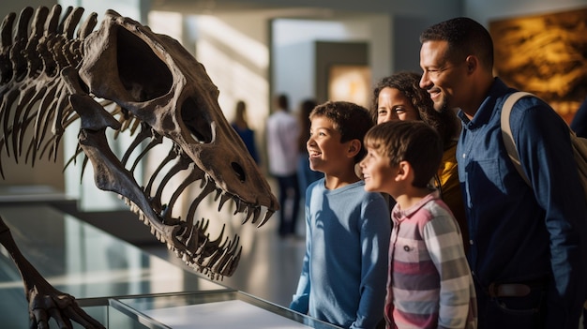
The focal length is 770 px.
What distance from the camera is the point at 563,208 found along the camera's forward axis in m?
2.36

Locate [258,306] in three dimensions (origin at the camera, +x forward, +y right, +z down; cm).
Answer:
(302, -14, 56)

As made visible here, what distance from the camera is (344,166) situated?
117 inches

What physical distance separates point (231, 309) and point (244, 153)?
0.65m

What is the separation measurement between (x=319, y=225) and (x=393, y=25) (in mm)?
9990

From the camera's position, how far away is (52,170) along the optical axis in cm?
1003

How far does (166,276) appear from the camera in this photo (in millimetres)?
4129

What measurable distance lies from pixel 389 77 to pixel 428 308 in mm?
1235

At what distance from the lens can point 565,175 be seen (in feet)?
7.77

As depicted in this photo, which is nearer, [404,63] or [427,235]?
[427,235]

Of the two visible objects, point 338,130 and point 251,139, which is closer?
point 338,130

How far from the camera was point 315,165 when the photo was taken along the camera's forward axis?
294 centimetres

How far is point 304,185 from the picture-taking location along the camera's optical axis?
10.5 metres

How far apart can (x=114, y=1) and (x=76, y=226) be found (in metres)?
3.68

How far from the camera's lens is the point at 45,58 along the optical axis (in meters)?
3.88

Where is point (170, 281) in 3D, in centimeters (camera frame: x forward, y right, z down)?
(393, -63, 60)

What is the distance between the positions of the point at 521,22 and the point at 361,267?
965 cm

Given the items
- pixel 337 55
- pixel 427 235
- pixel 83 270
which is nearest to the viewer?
pixel 427 235

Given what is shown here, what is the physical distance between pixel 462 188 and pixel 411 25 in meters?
10.3

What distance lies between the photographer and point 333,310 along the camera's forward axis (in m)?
2.91

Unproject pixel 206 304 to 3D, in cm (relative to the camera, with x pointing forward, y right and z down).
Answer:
(308, -35, 56)

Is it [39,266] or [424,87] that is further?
[39,266]

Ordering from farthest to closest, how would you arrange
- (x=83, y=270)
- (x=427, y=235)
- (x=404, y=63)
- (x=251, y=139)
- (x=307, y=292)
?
(x=404, y=63)
(x=251, y=139)
(x=83, y=270)
(x=307, y=292)
(x=427, y=235)
